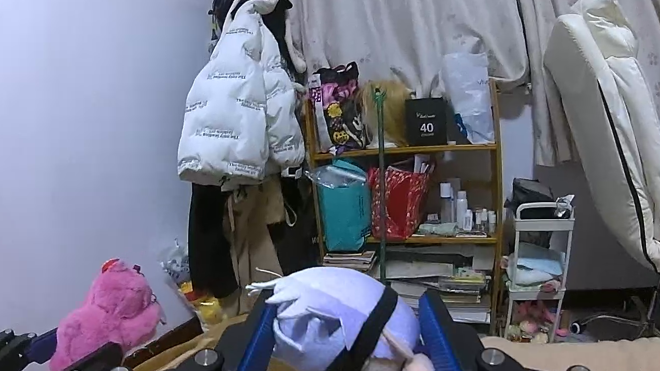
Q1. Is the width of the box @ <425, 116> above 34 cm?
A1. No.

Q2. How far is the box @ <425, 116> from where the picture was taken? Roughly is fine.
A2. Approx. 1.02 m.

